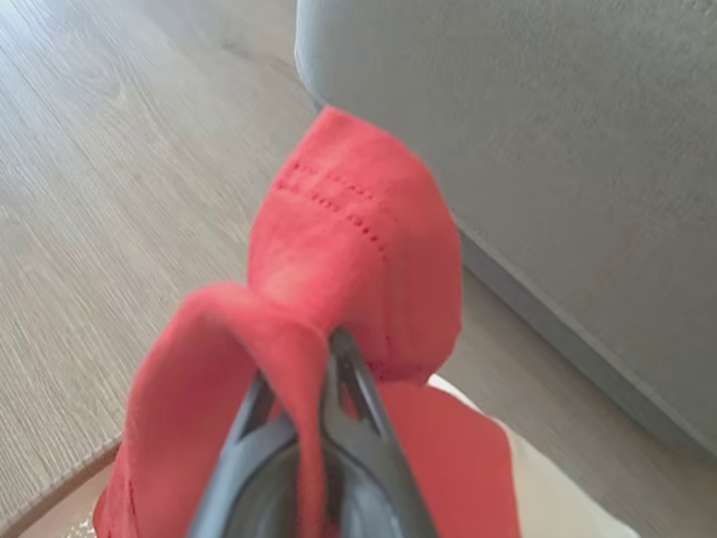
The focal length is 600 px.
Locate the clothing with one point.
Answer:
[350, 221]

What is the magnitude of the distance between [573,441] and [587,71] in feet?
1.063

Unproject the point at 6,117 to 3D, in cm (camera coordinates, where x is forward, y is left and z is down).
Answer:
(62.8, 38.6, -16.6)

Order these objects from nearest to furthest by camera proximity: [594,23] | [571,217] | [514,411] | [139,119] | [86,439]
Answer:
[594,23] < [571,217] < [86,439] < [514,411] < [139,119]

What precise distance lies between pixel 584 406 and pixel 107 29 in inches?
27.21

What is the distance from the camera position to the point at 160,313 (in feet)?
1.738

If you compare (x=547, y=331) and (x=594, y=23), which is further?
(x=547, y=331)

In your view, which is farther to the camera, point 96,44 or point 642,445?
point 96,44

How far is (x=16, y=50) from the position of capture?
0.684 metres

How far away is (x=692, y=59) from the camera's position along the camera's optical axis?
31.6cm

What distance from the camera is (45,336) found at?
0.504 m

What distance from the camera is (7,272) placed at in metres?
0.531

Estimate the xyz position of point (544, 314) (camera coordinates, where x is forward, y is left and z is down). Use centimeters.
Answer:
(47.9, -14.7, 3.7)

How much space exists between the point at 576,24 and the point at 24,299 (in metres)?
0.490

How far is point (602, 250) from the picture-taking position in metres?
0.392

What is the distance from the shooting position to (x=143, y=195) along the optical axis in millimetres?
597

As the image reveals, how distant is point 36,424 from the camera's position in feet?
1.519

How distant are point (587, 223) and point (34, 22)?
69.5 centimetres
